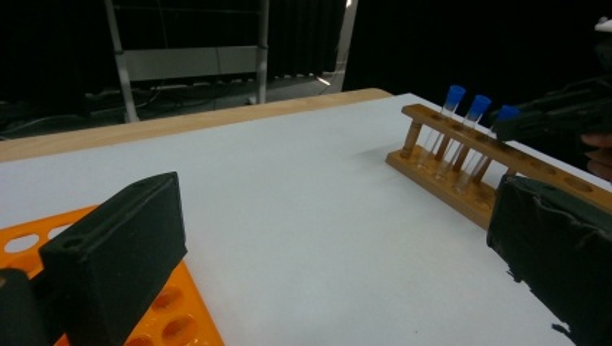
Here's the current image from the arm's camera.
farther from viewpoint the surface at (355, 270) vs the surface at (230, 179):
The surface at (230, 179).
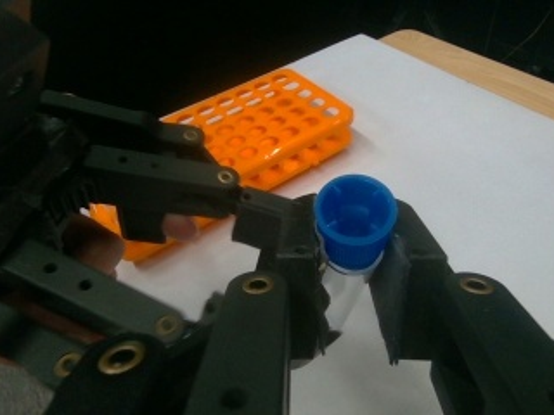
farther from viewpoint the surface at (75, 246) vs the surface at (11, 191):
The surface at (75, 246).
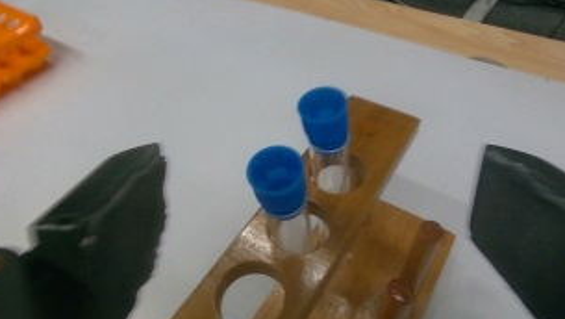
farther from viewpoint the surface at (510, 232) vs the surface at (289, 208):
The surface at (289, 208).
